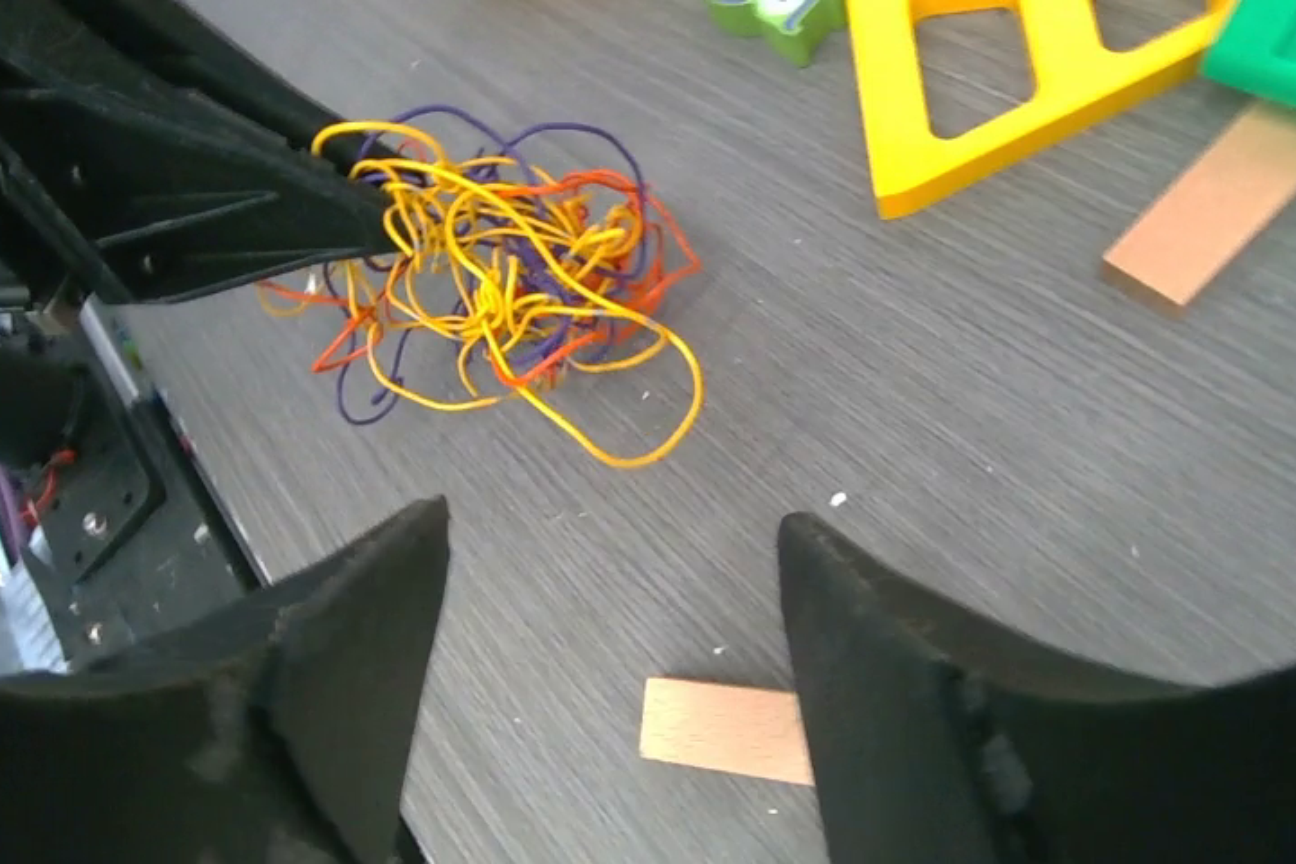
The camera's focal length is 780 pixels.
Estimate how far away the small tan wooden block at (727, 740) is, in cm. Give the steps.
True span ≈ 2.5 cm
Edge pixels: (723, 771), (736, 685)
Span in pixels = sqrt((736 - 723)^2 + (771 - 685)^2) = 87 px
Depth = focal length * true span / span in pixels = 780 * 2.5 / 87 = 22.4 cm
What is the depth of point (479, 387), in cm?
32.2
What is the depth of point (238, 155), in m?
0.189
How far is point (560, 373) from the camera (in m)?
0.306
